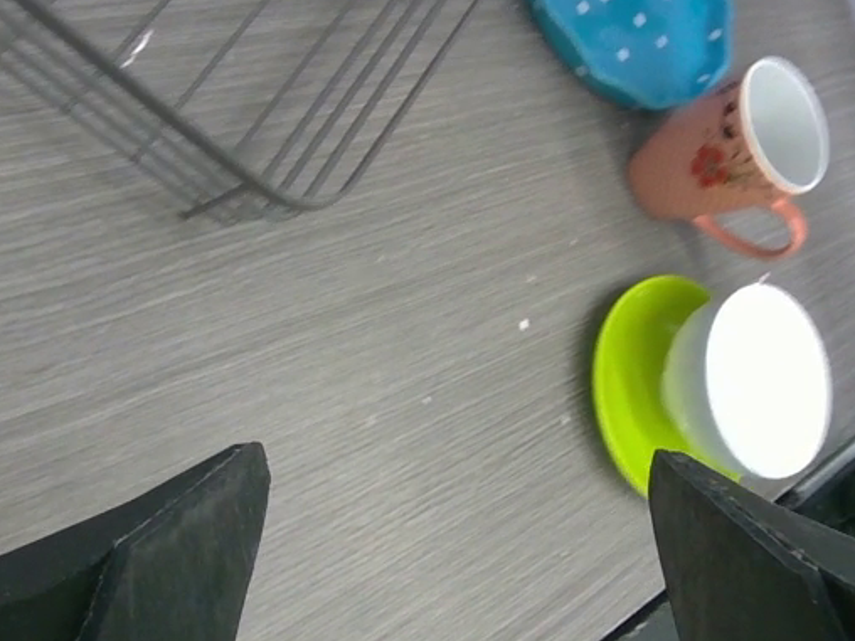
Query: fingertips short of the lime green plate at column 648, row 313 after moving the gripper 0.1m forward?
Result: yep
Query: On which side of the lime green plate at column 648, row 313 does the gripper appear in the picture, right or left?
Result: left
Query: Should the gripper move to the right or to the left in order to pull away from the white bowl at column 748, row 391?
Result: left
